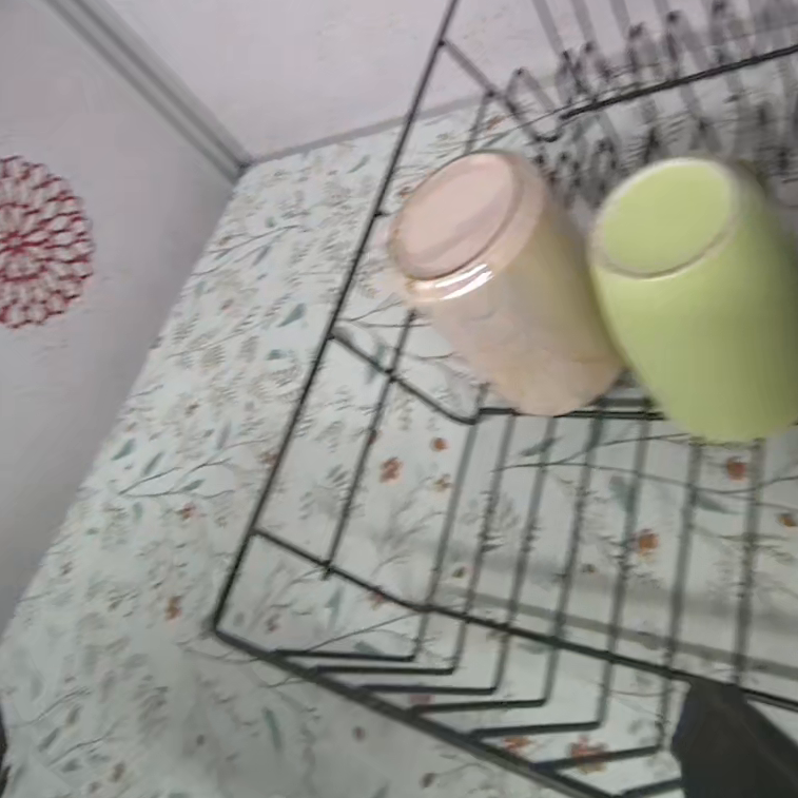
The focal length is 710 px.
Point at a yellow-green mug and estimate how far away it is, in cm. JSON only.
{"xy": [705, 285], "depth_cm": 25.8}
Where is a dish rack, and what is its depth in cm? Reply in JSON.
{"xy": [494, 570], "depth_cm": 39.0}
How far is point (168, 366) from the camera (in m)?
0.741
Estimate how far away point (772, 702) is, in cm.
26.8
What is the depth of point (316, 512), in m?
0.499
